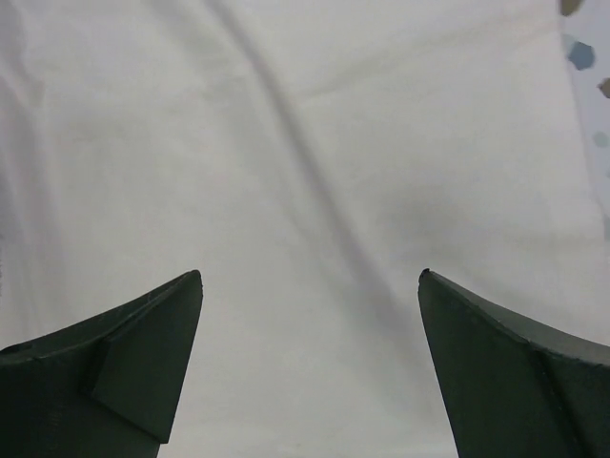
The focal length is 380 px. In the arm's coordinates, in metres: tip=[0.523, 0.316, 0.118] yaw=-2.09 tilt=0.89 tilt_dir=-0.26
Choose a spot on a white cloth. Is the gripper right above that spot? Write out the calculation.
White cloth: pixel (312, 152)
Going straight down, the gripper lands at: (359, 257)
Error right in the picture ≈ -0.031 m
Error up in the picture ≈ 0.071 m
Picture right, in the arm's axes = (cos(yaw), sin(yaw)) = (cos(-2.09), sin(-2.09)) = (-0.496, -0.868)
Picture up, in the arm's axes = (-sin(yaw), cos(yaw)) = (0.868, -0.496)
Move = error right × picture right + error up × picture up = -0.031 × (-0.496, -0.868) + 0.071 × (0.868, -0.496) = (0.077, -0.008) m
New position = tip + move = (0.523, 0.316) + (0.077, -0.008) = (0.600, 0.308) m
Distance to move = √(0.077² + (-0.008)²) = 0.077 m
Lined up (within 0.02 m)? 0.077 ≥ 0.02, so no
